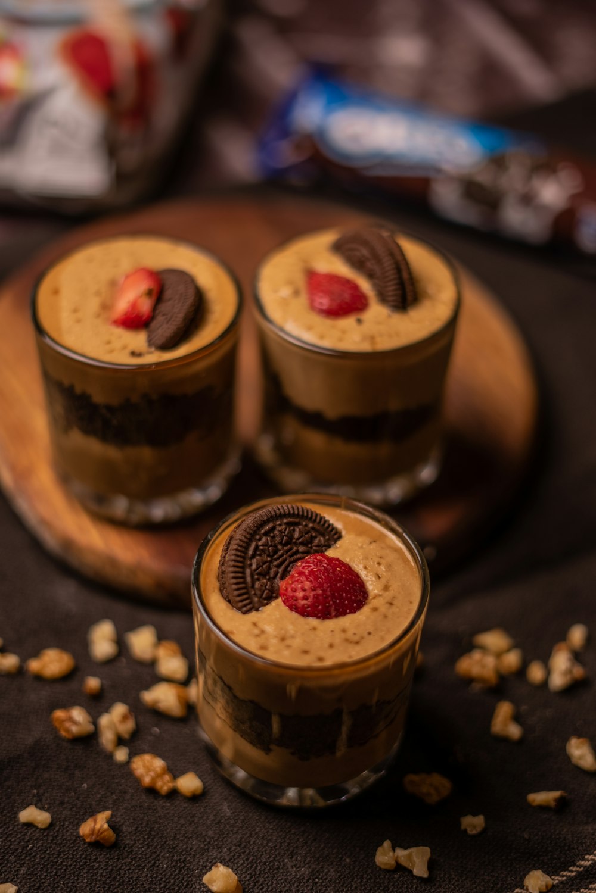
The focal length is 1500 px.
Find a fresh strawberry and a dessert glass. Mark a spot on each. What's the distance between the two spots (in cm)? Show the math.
Fresh strawberry: at (322, 587), depth ≈ 48.2 cm
Dessert glass: at (302, 700), depth ≈ 47.4 cm
Gap in the image plane ≈ 3.5 cm
Depth gap = 48.2 - 47.4 = 0.8 cm
Total distance = √(gap in the image plane² + depth gap²) = √(3.5² + 0.8²) = 3.6 cm
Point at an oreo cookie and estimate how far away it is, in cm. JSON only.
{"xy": [270, 552], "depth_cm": 49.5}
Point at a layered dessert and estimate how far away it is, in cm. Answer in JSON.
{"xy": [306, 640], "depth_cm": 47.8}
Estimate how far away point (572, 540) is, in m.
0.620
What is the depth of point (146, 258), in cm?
59.5
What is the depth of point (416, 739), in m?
0.542
